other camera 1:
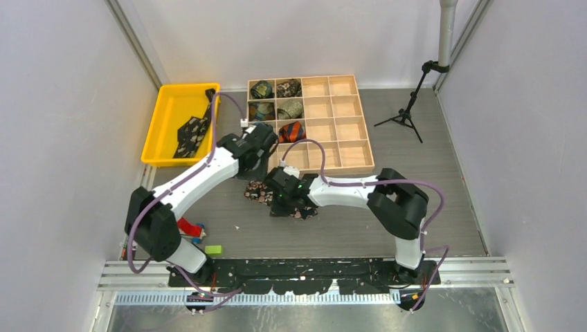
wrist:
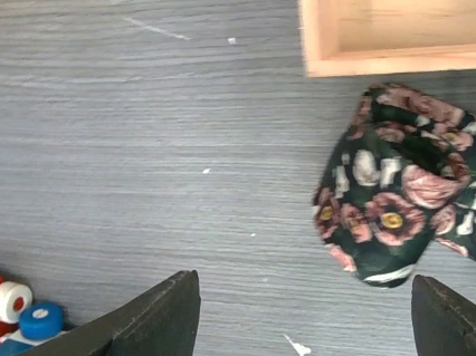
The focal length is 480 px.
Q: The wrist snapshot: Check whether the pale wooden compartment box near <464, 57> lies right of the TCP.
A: yes
